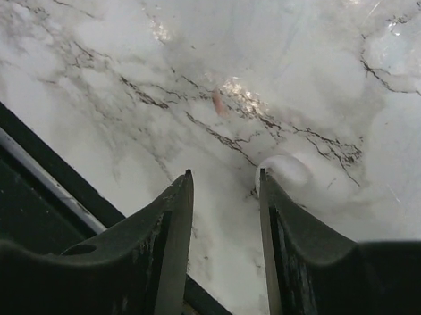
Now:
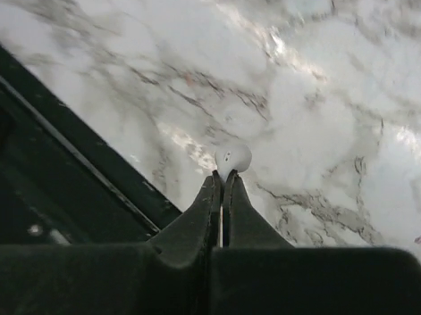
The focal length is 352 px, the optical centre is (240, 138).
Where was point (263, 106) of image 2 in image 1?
[352, 160]
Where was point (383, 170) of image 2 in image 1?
out of view
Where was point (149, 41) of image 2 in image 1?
[147, 31]
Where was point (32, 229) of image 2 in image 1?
hidden
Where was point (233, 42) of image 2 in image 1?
[301, 39]
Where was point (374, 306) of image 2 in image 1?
on the gripper
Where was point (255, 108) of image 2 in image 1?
[337, 162]
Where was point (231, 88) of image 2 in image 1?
[294, 125]
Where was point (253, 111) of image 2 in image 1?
[334, 167]
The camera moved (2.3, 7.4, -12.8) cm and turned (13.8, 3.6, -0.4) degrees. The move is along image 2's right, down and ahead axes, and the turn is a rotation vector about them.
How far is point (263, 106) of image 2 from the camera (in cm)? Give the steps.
Same point in image 1: (352, 160)
Lens distortion: small
Corrected for the turn = (352, 160) rotated by (-13.8, -3.6, 0.4) degrees = (332, 248)
Disparity in y = 248 - 106 = 142 px
Pixels from centre = 248 - 138 = 110 px
Depth = (focal length × move down - pixels from centre × move ahead) / disparity = (352 × 7.4 - 110 × (-12.8)) / 142 = (2604.8 - (-1408)) / 142 = 4012.8 / 142 = 28.3 cm
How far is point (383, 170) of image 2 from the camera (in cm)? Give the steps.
Same point in image 1: out of view, so can't triangulate
Depth by eye ≈ 26.2 cm
